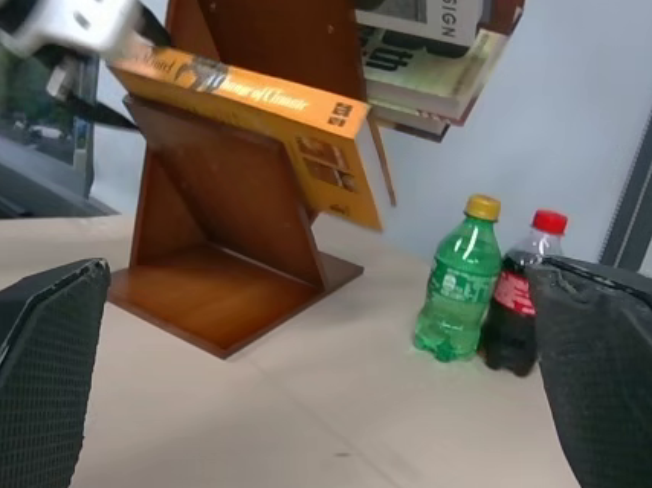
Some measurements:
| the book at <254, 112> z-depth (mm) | 440 |
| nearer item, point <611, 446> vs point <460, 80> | point <611, 446> |
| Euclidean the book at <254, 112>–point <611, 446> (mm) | 391 |
